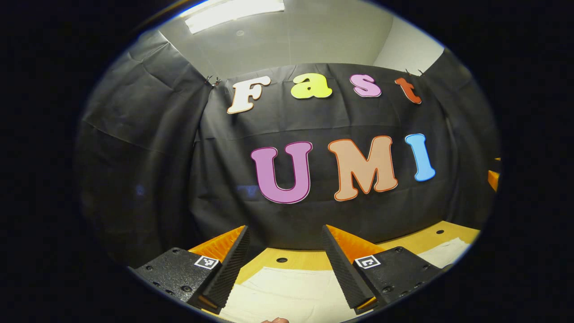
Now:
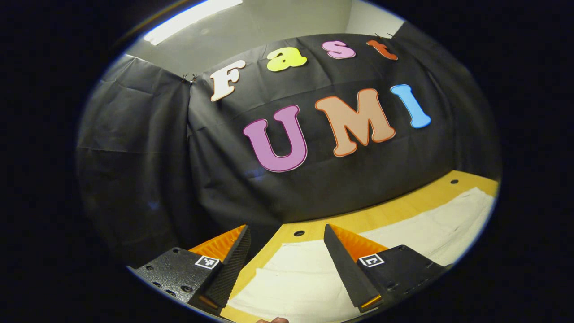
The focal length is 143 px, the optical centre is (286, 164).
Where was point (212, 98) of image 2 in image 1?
[229, 111]
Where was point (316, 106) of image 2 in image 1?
[329, 146]
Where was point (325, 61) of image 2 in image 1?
[349, 97]
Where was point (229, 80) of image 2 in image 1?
[250, 96]
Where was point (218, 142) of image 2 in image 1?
[223, 158]
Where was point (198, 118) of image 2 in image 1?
[210, 127]
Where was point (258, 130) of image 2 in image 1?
[266, 158]
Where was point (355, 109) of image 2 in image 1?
[365, 156]
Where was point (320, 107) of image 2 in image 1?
[333, 149]
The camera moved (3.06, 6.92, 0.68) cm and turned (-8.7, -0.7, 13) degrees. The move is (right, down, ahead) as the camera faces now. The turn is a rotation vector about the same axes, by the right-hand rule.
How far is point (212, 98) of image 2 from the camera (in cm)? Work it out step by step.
In image 1: (229, 111)
Lens distortion: too large to triangulate
Depth by eye ~ 74.0 cm
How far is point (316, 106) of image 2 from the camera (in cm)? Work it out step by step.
In image 1: (329, 146)
Lens distortion: too large to triangulate
Depth by eye ~ 62.4 cm
